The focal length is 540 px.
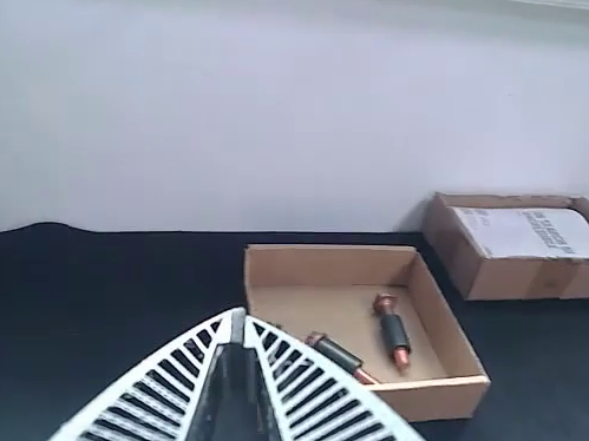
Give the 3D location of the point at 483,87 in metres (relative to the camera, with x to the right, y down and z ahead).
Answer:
(0.181, -0.127, 0.524)

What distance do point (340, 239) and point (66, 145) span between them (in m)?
0.28

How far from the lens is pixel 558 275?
0.54 m

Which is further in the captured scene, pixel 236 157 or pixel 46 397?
pixel 236 157

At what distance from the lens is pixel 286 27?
44.4 cm

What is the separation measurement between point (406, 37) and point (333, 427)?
44.1 centimetres

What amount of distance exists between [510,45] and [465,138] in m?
0.09

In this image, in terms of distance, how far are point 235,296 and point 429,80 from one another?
267mm

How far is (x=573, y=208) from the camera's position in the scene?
64.5 centimetres

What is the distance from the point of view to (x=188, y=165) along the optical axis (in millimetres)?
496

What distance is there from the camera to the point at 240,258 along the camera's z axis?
0.52 meters

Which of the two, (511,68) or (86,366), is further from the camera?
(511,68)

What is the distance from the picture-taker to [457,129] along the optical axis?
545 millimetres

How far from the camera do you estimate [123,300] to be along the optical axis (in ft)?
1.42

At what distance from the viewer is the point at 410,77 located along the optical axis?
1.636 ft

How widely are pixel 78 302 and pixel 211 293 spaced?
0.354 ft

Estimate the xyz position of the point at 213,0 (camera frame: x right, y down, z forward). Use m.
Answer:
(-0.063, -0.169, 0.418)

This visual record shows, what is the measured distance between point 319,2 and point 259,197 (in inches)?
7.39

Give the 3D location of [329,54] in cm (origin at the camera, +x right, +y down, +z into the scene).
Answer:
(3.0, -14.2, 46.7)

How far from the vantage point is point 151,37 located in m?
0.42
